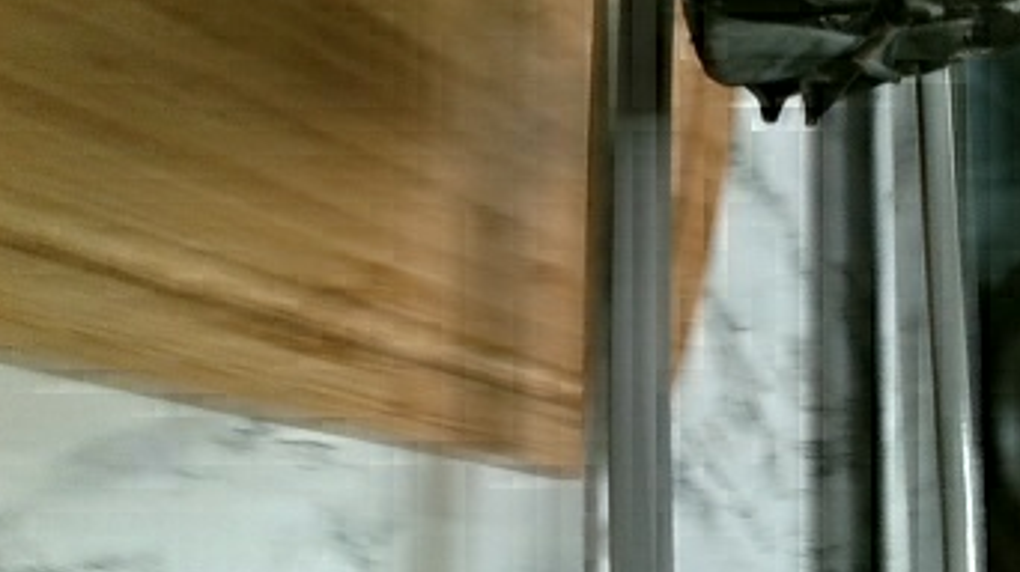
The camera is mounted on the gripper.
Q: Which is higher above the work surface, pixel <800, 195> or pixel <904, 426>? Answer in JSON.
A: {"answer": "pixel <904, 426>"}
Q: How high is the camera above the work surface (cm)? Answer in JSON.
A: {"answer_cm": 18.6}
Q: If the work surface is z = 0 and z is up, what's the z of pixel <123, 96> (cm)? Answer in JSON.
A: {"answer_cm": 2.1}
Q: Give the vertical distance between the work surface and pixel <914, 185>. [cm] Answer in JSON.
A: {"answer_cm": 3.7}
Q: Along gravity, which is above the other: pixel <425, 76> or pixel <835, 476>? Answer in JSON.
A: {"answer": "pixel <425, 76>"}
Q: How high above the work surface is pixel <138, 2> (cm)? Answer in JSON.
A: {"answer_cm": 2.1}
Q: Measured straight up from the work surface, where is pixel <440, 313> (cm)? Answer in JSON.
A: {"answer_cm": 2.0}
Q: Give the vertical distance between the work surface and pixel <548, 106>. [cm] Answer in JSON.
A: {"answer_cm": 2.1}
